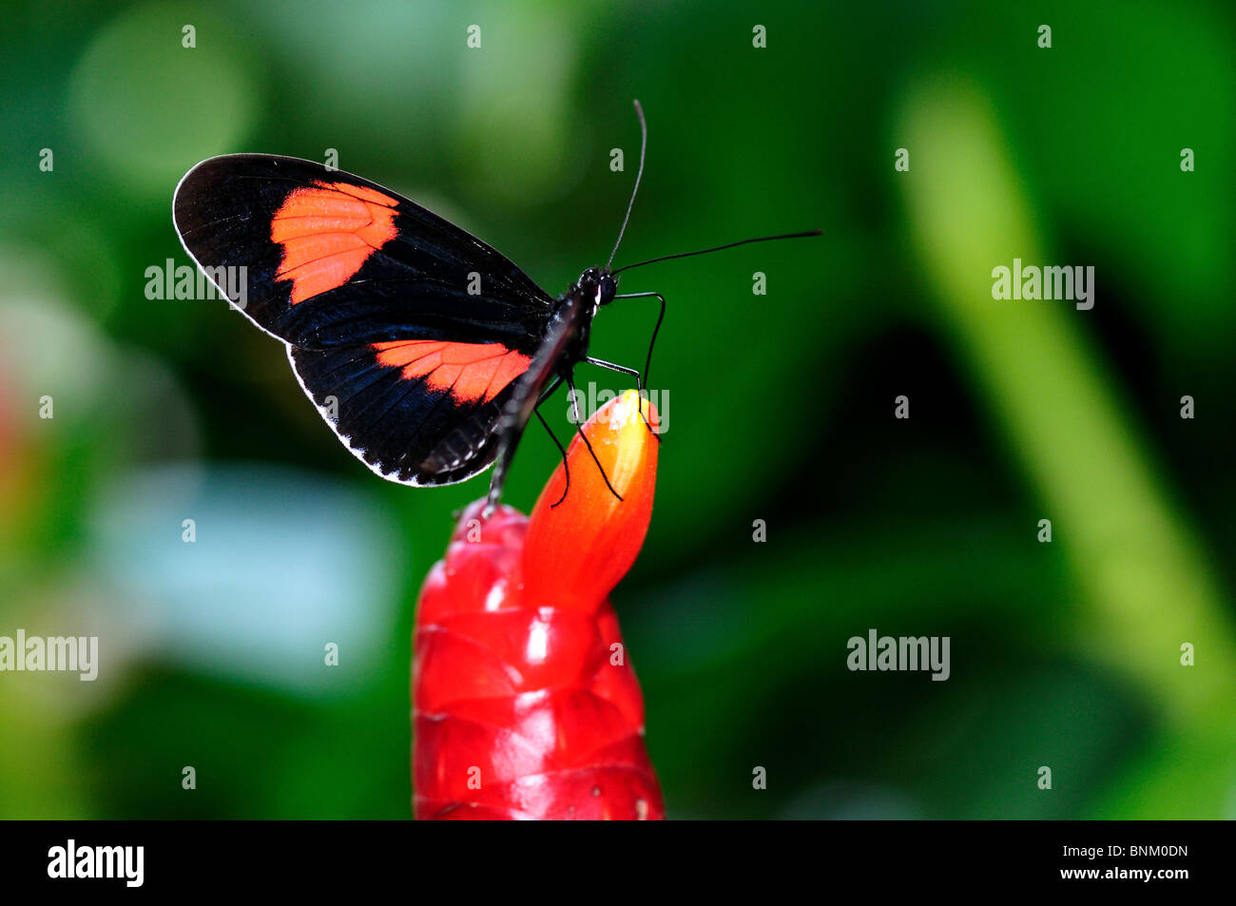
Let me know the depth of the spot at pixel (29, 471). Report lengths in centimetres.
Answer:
I'd say 20 centimetres.
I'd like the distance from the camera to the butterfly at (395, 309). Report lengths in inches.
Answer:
6 inches or so.
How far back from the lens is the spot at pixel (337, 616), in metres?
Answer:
0.20 metres.
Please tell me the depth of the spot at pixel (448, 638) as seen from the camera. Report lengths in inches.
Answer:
I'd estimate 5 inches.
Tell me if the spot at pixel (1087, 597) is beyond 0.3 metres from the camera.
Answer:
no
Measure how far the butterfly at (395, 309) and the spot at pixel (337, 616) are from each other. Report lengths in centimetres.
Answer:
Around 6 centimetres.
